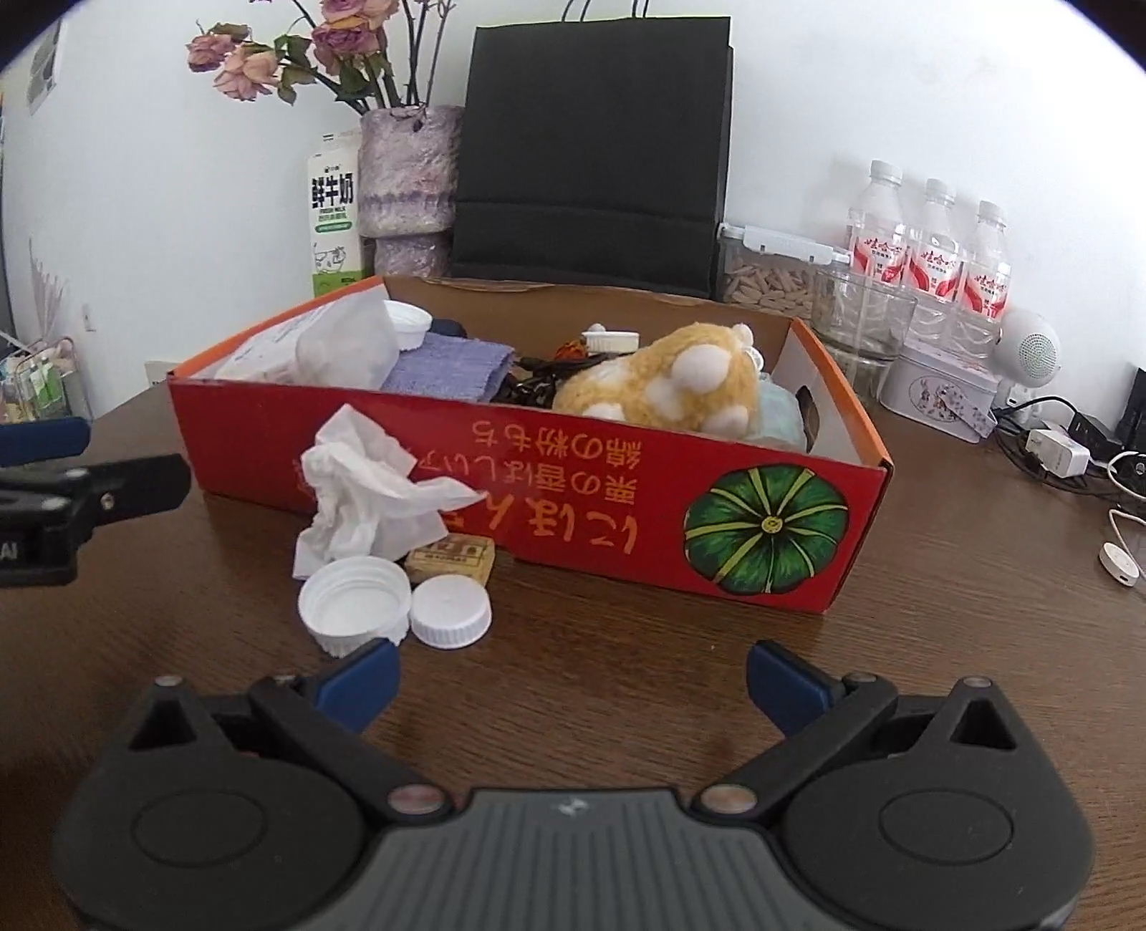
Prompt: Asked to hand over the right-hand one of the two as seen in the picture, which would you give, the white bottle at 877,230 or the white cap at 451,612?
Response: the white bottle

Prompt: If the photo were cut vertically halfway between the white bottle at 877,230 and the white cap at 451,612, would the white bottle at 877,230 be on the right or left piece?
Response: right

